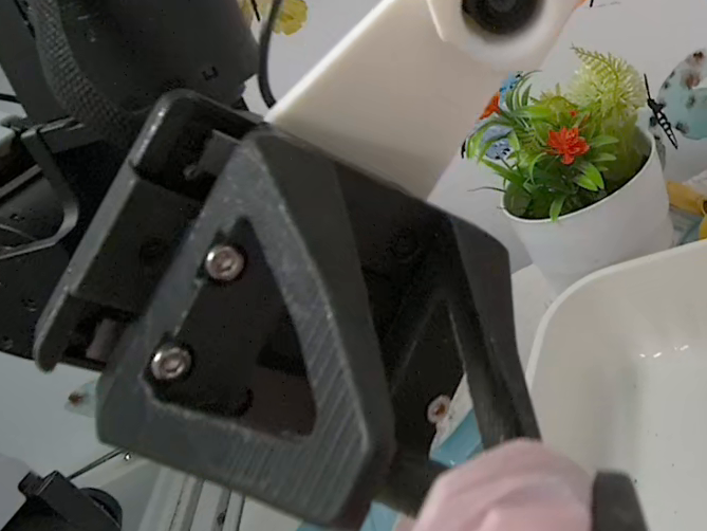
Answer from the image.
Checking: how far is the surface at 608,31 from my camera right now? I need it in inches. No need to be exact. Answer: 26
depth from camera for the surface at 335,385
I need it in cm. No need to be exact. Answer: 12
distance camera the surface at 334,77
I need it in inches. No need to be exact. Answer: 6
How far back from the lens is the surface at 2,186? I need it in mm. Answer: 276
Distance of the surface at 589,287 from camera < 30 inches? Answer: yes
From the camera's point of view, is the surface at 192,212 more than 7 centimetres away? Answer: yes
